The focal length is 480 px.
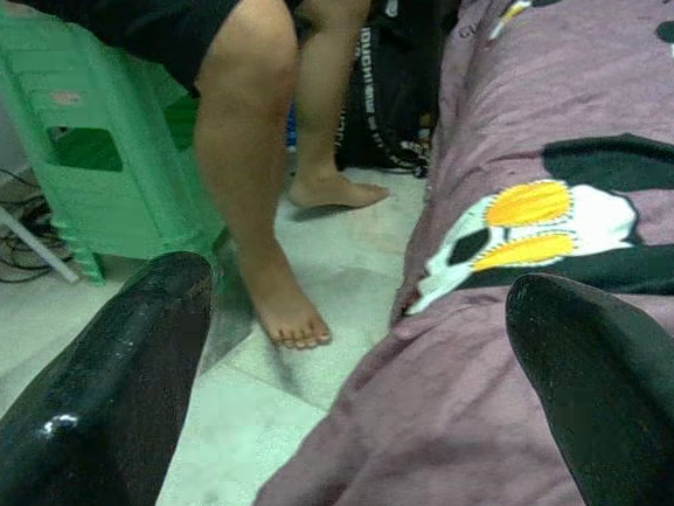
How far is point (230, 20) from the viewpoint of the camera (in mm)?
526

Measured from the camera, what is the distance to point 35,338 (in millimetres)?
925

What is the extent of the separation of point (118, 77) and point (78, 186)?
0.875ft

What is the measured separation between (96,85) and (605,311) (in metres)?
0.804

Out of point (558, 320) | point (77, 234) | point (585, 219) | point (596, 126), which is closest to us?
point (558, 320)

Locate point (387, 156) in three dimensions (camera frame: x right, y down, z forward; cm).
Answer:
(12.2, -23.5, 115.7)

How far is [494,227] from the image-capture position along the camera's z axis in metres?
0.359

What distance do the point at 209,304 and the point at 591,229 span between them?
29.6 centimetres

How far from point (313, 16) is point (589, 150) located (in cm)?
58.4

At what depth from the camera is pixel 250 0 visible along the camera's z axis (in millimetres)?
529

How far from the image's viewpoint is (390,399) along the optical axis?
0.254 metres

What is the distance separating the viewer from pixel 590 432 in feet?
0.246

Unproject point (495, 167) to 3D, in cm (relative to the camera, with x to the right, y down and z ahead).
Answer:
(14.3, -7.6, 42.8)

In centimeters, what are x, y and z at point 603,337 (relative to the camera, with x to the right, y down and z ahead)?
(4.0, 1.3, 7.1)

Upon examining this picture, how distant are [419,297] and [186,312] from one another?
0.296 m

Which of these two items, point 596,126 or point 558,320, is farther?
point 596,126

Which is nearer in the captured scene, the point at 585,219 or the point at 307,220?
the point at 585,219

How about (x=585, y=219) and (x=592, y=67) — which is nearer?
(x=585, y=219)

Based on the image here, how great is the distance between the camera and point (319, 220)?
109.3cm

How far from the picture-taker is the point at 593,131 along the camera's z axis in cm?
42.4

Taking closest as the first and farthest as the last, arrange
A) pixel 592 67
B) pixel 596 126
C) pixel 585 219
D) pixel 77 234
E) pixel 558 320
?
pixel 558 320 → pixel 585 219 → pixel 596 126 → pixel 592 67 → pixel 77 234

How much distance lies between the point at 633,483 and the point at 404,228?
3.197ft

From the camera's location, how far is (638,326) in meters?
0.070
